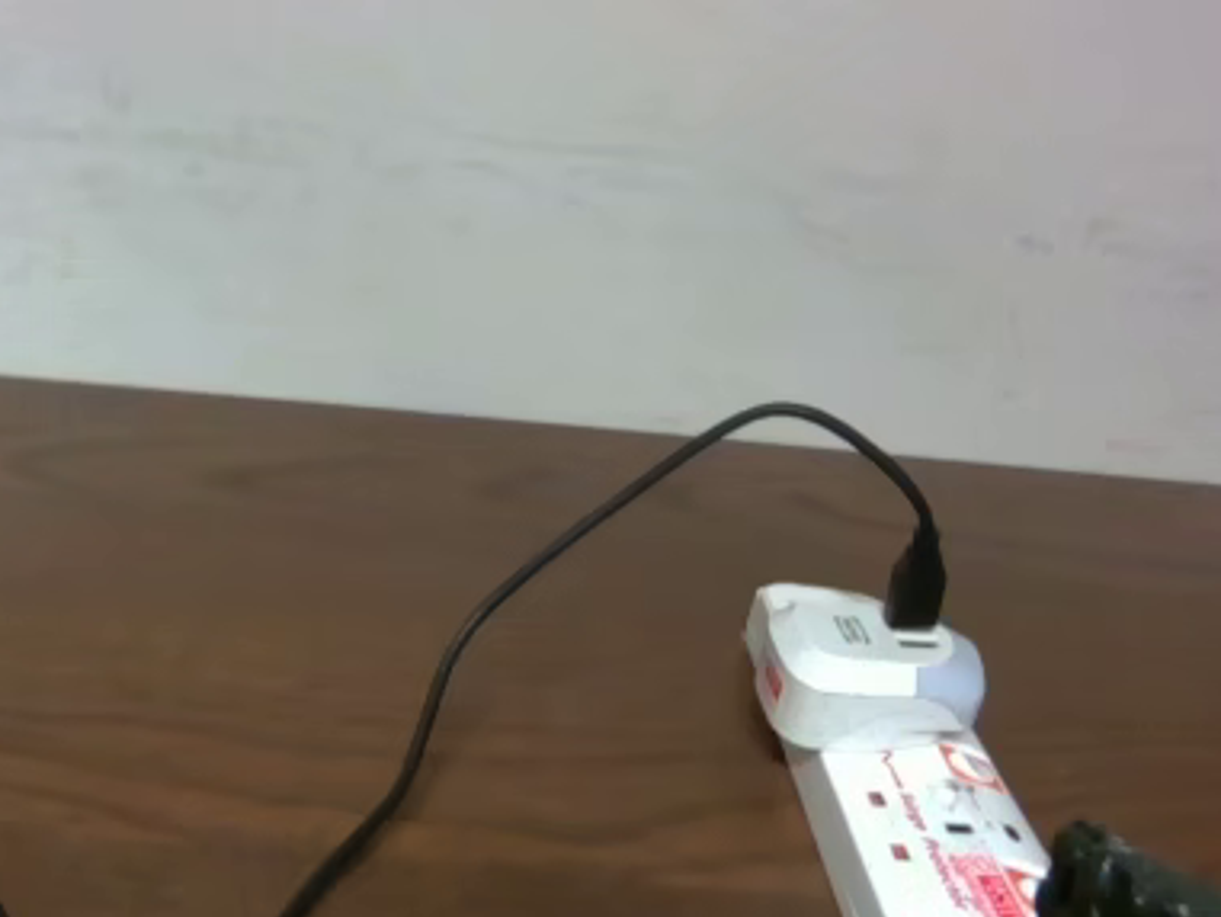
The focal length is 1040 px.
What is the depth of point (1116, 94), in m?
0.526
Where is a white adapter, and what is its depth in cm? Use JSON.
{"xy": [870, 690], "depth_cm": 33.3}
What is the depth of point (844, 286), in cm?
58.1
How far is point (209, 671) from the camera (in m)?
0.394
